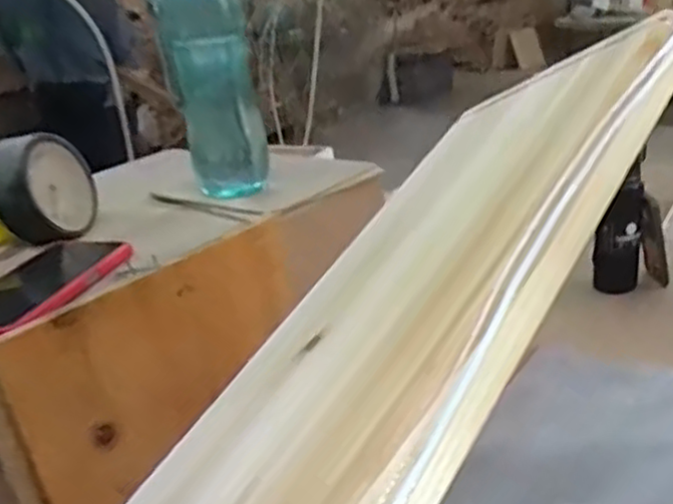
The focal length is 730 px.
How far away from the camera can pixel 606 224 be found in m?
1.19

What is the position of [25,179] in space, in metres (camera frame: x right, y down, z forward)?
(-0.264, -0.057, 0.705)

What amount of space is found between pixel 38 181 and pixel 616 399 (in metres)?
0.73

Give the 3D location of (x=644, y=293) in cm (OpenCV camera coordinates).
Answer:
(54.8, 7.1, 124.1)

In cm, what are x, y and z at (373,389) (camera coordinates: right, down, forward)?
(1.9, 6.9, 36.0)

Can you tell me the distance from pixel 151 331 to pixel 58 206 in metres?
0.21

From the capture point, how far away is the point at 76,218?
76.6 cm

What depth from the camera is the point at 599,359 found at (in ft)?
3.39

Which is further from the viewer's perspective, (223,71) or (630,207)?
(630,207)

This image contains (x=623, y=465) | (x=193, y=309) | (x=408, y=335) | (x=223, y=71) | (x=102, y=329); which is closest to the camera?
(x=408, y=335)

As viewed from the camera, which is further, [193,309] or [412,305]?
[193,309]

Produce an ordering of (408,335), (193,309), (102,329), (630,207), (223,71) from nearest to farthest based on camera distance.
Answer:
(408,335), (102,329), (193,309), (223,71), (630,207)

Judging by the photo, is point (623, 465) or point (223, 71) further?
point (623, 465)

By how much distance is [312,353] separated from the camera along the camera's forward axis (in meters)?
0.38

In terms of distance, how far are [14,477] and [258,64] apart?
5.291 ft

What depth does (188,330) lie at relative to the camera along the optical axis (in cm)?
61.5

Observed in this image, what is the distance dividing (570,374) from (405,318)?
70.8 centimetres

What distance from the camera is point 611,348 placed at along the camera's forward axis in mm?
1060

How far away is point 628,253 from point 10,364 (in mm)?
1011

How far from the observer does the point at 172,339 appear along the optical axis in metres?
0.60

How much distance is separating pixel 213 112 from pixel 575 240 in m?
0.52

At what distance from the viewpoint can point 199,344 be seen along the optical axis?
0.63m

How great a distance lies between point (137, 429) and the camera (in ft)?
1.96
